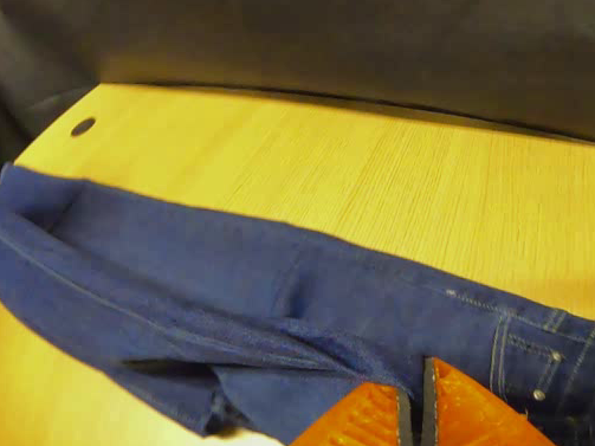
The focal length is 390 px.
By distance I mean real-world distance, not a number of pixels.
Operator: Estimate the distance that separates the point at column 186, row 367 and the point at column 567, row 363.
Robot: ~29.6 centimeters
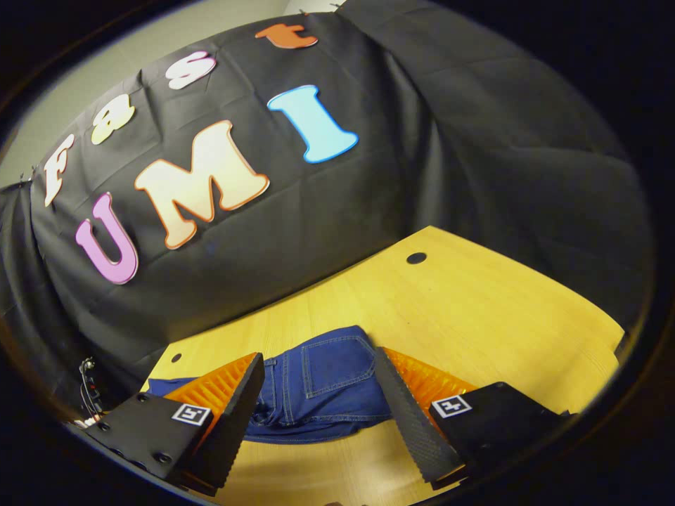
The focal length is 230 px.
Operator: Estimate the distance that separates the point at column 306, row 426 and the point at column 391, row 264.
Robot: ~49.4 centimeters
